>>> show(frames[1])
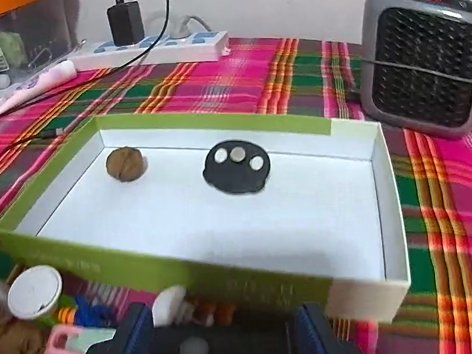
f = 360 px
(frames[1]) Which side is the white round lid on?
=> Left
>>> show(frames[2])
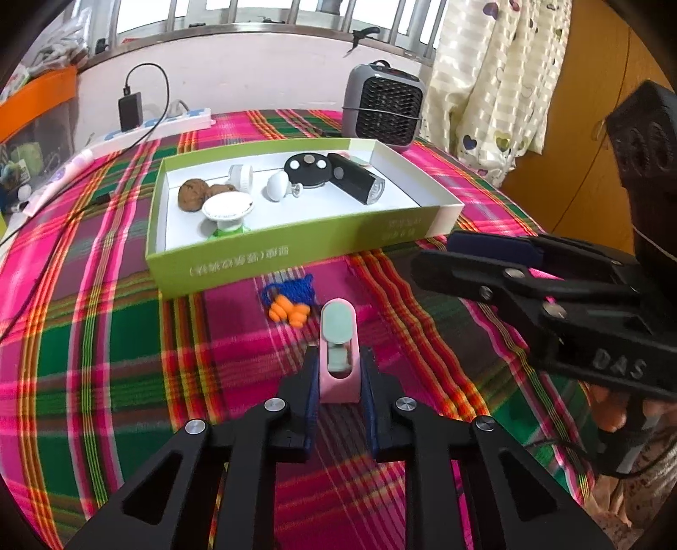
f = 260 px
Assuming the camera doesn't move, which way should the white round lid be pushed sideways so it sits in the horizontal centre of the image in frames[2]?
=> Right
